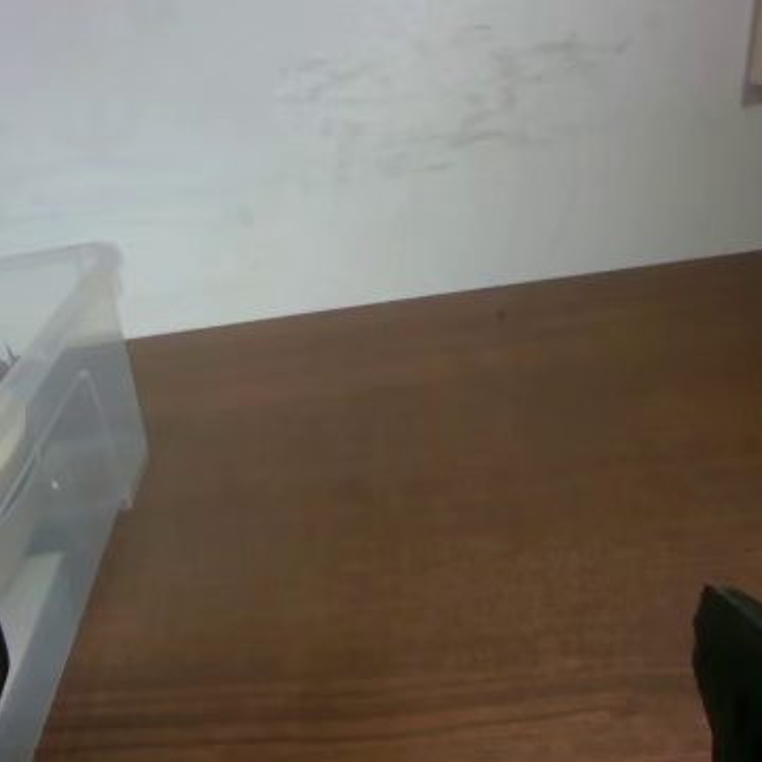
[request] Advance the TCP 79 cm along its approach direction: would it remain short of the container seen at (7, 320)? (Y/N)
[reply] N
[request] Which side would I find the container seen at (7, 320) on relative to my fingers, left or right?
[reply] left
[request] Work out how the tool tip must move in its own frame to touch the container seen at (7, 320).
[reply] left 20.7 cm, down 7.4 cm, forward 33.3 cm
